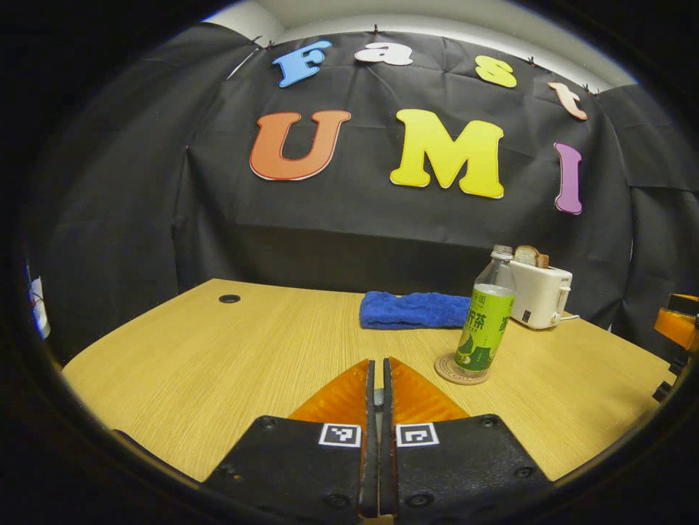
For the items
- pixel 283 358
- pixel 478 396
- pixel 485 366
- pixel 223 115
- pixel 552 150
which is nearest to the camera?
pixel 478 396

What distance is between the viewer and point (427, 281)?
610 millimetres

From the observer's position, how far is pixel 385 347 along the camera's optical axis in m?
0.356

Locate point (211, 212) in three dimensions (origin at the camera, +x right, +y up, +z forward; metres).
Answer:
(-0.447, 0.181, 0.639)

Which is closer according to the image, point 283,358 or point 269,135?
point 283,358

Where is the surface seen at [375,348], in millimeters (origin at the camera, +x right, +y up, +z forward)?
(39, -158, 350)

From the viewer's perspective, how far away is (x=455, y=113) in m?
0.534

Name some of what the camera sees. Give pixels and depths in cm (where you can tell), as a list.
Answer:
- white toaster (540, 292): 37.2 cm
- round coaster (448, 370): 27.7 cm
- green-labelled water bottle (486, 320)
- blue cloth (413, 310): 45.8 cm

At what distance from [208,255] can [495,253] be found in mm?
764

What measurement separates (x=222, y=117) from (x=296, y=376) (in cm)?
92.4

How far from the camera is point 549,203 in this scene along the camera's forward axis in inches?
20.10

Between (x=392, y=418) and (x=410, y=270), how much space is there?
554 mm

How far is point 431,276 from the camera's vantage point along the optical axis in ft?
1.987

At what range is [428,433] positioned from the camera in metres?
0.057

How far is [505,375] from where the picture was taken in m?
0.247

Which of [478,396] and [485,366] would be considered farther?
[485,366]

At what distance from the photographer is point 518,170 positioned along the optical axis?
1.706ft

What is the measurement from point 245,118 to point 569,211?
1161mm
